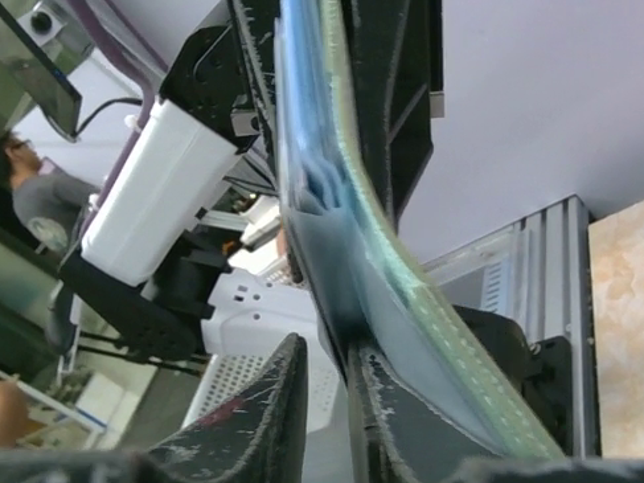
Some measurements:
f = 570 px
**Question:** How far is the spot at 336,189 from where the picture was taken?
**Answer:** 9.6 cm.

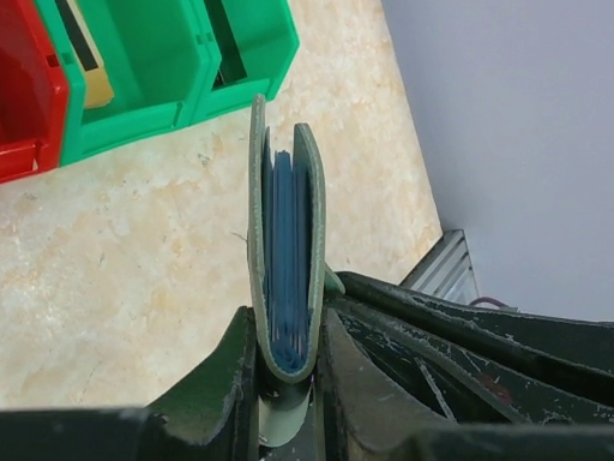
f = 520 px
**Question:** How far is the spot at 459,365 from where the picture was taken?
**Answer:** 15.6 cm.

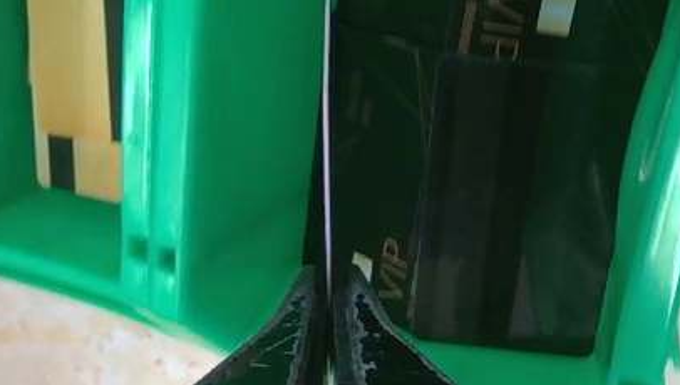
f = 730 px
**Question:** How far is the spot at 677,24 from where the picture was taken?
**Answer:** 15.4 cm.

